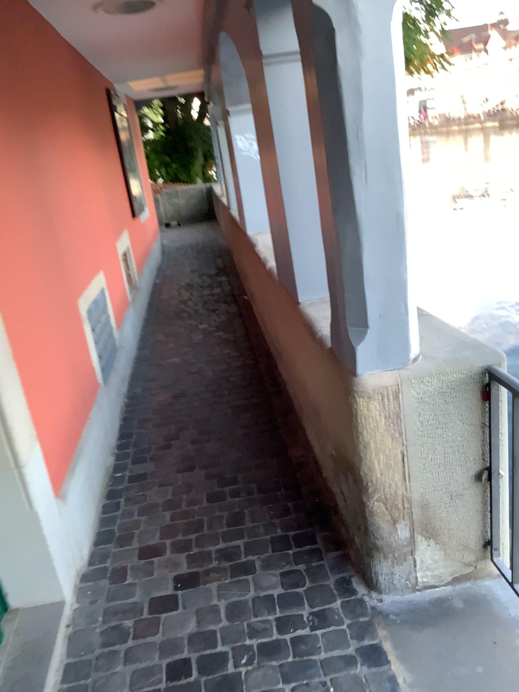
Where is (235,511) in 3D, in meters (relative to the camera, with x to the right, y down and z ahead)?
(-0.09, 0.70, 2.32)

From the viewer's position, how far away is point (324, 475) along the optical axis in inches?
79.3

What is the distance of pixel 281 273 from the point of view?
99.5 inches

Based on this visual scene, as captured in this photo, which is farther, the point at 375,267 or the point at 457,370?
the point at 457,370

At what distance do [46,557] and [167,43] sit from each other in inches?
152

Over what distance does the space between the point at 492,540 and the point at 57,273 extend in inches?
81.1

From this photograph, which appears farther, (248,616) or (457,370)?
(248,616)

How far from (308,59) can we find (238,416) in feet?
6.66

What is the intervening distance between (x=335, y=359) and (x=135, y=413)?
1.89 m

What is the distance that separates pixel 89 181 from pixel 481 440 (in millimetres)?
3232

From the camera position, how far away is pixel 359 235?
1493 mm

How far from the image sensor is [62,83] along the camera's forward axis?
3502mm

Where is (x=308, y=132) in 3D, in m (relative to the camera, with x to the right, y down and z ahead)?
(0.13, -0.55, 1.55)

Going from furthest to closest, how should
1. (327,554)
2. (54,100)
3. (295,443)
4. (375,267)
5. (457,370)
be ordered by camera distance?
(54,100), (295,443), (327,554), (457,370), (375,267)

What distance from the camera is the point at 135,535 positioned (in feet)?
7.38

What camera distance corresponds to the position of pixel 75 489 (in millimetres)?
2318

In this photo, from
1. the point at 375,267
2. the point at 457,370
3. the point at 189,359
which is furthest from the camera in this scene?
the point at 189,359

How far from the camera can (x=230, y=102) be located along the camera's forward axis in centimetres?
414

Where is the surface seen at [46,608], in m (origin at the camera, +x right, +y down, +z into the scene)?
(-0.70, 0.88, 1.89)

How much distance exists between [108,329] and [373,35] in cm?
288

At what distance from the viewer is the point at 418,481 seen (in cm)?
172

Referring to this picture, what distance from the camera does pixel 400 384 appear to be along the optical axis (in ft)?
5.28

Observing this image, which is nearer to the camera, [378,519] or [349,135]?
[349,135]
